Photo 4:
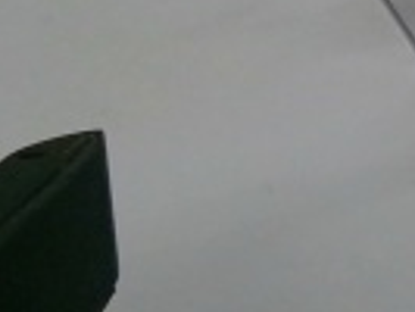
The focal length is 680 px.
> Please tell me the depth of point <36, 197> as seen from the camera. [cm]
8.5
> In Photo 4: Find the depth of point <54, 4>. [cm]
26.8
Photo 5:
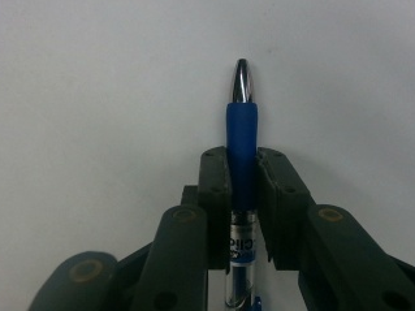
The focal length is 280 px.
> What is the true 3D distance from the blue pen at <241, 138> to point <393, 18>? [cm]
7.3
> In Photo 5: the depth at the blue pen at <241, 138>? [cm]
8.7
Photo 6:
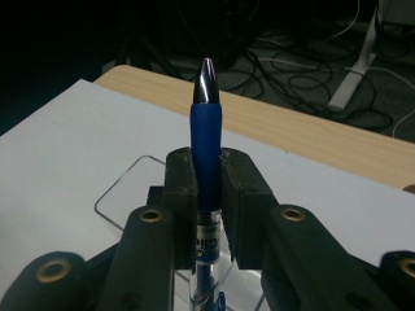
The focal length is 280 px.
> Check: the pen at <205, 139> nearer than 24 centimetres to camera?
Yep.
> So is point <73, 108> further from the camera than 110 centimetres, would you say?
Nope.
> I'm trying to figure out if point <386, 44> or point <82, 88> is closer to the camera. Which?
point <82, 88>
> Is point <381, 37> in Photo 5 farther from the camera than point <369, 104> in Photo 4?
Nope.
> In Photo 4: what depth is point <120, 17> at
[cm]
26.5
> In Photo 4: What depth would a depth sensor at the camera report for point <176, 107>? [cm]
24.0
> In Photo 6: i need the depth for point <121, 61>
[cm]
133.9
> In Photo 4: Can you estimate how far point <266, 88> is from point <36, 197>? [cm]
16.7
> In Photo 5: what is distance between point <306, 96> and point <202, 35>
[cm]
4.6
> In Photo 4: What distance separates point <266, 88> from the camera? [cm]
24.4
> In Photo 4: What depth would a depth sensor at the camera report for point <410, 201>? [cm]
21.8
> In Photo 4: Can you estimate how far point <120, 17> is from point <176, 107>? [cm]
4.8
